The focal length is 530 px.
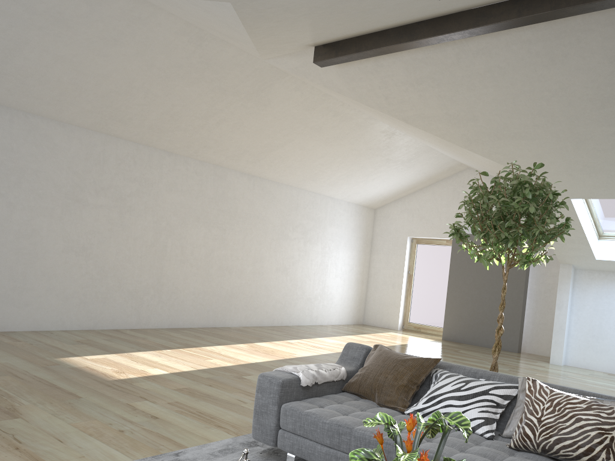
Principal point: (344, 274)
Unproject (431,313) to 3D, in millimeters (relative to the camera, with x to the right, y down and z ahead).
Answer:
(1948, 871, 11919)

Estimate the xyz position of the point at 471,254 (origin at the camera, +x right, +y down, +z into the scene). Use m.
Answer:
(0.86, -0.14, 3.59)

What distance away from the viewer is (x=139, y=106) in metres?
7.02

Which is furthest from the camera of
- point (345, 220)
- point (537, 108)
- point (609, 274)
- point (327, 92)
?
point (345, 220)

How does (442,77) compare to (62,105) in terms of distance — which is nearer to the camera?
(442,77)

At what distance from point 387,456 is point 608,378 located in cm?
674

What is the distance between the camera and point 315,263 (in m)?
11.2

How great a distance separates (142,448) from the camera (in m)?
3.21

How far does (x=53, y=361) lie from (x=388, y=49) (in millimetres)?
4597

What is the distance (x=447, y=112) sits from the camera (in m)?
6.35

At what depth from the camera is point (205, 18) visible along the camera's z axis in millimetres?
4721

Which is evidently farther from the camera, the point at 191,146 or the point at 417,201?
the point at 417,201

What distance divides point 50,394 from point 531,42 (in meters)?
5.16

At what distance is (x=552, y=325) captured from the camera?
10100 mm

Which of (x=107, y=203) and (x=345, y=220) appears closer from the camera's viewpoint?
(x=107, y=203)

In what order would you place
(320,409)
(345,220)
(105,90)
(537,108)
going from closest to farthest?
(320,409) → (537,108) → (105,90) → (345,220)

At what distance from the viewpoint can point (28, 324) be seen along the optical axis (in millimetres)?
6913

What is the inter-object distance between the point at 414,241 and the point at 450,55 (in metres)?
6.98

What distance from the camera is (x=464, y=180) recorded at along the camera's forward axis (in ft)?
37.4

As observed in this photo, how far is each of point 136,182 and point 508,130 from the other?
17.4ft

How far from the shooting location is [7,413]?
3593 millimetres

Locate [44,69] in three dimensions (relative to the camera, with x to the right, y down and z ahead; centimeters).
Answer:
(-338, -232, 601)

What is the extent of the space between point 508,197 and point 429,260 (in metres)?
8.74
